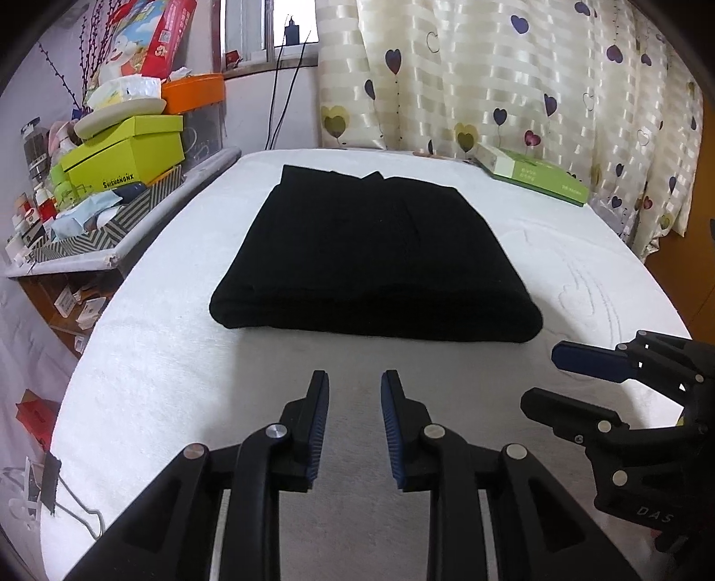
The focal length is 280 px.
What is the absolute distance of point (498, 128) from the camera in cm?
48.7

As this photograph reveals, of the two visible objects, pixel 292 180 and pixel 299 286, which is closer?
pixel 299 286

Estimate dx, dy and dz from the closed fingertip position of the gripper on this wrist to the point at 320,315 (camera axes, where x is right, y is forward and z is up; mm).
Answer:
(-19, 33, 30)

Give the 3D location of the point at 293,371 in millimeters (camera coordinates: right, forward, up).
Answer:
(-34, 154, -37)

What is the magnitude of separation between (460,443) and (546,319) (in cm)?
17.7

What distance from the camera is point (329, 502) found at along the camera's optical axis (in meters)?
0.105

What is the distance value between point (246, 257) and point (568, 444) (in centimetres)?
25.6

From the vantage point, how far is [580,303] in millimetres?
204

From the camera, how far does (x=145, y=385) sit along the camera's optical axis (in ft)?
0.448

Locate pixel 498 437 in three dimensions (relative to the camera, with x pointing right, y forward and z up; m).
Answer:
(0.081, 0.126, -0.072)

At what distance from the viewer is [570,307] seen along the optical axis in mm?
199

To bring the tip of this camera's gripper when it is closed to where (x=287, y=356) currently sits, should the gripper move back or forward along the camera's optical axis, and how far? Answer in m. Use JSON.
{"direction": "forward", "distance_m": 0.030}

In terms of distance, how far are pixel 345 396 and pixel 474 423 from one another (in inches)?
2.91

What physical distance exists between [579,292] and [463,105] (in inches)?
20.62

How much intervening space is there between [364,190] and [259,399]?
20.6cm

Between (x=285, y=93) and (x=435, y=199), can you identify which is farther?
(x=285, y=93)

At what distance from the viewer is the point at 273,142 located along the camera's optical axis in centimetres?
59.1

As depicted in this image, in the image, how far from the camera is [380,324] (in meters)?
0.165

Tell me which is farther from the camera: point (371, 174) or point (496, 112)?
point (496, 112)

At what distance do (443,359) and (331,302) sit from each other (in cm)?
7.7

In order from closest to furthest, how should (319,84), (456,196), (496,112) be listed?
1. (456,196)
2. (319,84)
3. (496,112)

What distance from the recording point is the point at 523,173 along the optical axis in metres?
0.396

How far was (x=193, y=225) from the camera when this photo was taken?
0.267 metres

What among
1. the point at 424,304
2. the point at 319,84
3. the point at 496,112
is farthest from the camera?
the point at 496,112

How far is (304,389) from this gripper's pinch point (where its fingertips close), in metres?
0.033

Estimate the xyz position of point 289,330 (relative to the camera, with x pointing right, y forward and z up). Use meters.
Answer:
(-0.040, 0.172, -0.014)

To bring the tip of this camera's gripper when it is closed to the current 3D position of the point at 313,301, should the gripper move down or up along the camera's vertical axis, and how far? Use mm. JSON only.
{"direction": "up", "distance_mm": 38}
